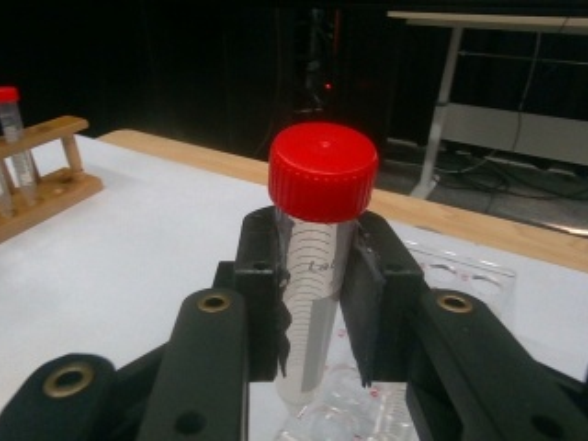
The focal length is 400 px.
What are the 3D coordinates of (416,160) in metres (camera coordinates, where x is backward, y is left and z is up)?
(-2.052, -0.613, 0.302)

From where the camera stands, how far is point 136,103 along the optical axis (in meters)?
1.595

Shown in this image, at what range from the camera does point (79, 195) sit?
0.437 metres

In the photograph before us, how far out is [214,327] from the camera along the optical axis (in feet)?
0.201

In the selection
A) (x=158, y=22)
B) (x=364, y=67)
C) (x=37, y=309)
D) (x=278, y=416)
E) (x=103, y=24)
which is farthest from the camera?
(x=364, y=67)

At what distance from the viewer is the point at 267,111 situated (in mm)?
1575

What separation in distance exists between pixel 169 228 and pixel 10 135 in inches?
6.99

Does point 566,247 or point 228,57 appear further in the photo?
point 228,57

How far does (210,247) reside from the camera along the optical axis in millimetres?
373

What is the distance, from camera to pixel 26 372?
0.826 feet

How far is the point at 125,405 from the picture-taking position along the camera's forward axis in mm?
61

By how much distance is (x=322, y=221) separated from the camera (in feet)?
0.215

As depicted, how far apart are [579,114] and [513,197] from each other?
41.7cm

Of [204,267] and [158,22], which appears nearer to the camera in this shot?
[204,267]

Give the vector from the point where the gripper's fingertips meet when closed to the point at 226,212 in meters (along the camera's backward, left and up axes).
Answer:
(-0.314, 0.075, 0.015)

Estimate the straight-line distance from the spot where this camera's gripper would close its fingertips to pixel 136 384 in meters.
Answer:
0.060

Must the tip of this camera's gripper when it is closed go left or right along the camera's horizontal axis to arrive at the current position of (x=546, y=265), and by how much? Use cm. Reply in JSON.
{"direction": "right", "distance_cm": 21.8}

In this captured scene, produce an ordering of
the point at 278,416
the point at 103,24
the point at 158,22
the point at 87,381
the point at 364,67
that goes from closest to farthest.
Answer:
1. the point at 87,381
2. the point at 278,416
3. the point at 103,24
4. the point at 158,22
5. the point at 364,67

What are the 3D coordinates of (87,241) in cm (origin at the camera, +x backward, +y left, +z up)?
(-37.6, 20.1, -2.1)

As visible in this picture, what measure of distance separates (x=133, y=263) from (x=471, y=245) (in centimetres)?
31.3

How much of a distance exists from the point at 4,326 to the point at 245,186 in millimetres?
275

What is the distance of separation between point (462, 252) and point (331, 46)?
1.894m

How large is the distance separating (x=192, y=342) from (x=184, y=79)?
168.0cm

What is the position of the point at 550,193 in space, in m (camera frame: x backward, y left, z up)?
(-1.749, -1.085, 0.113)

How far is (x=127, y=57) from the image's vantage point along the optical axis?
1.502 metres

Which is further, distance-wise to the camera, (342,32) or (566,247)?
(342,32)

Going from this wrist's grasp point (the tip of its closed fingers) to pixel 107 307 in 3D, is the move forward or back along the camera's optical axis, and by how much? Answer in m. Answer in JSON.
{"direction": "forward", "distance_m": 0.190}
